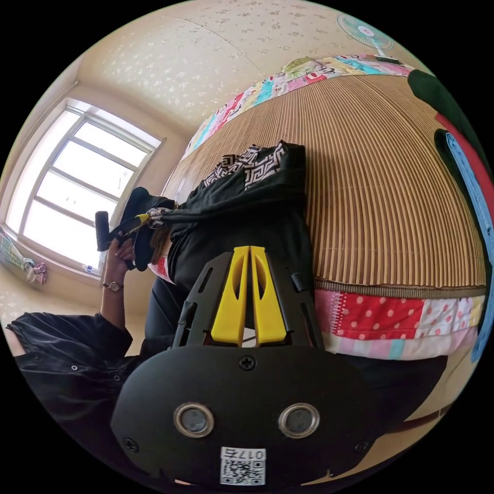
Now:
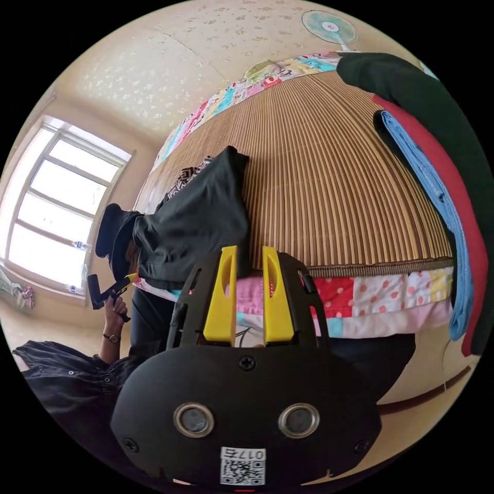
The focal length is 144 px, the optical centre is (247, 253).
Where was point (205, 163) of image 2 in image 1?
[250, 151]
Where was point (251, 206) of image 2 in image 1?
[316, 204]
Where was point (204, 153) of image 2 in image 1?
[246, 142]
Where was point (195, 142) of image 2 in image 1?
[235, 131]
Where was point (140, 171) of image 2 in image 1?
[170, 159]
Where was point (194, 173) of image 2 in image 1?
[237, 160]
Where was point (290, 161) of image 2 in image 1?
[358, 161]
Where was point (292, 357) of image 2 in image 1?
on the gripper
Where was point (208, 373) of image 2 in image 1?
on the gripper
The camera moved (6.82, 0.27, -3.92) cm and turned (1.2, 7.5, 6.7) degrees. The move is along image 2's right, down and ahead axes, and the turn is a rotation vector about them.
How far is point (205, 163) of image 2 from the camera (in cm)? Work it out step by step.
Same point in image 1: (250, 151)
Lens distortion: too large to triangulate
Depth ≈ 42.3 cm
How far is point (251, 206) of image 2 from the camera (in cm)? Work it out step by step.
Same point in image 1: (316, 204)
Lens distortion: too large to triangulate
Depth ≈ 27.2 cm
